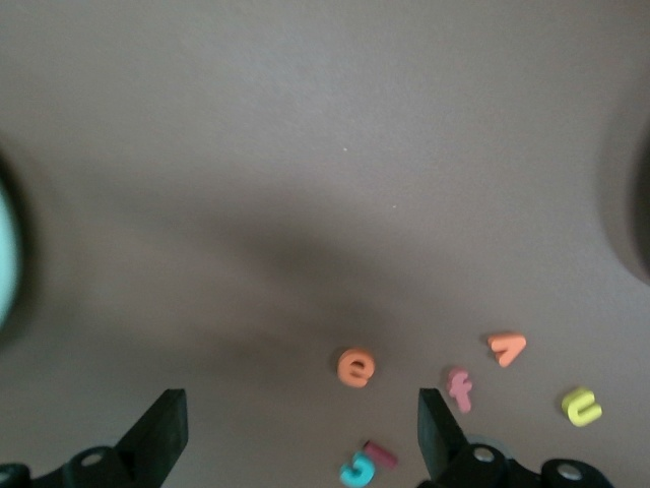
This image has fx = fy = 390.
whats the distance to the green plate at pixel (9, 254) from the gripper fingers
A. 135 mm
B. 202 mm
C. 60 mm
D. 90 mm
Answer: B. 202 mm
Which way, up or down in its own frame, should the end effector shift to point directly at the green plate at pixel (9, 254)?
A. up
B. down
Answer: A. up
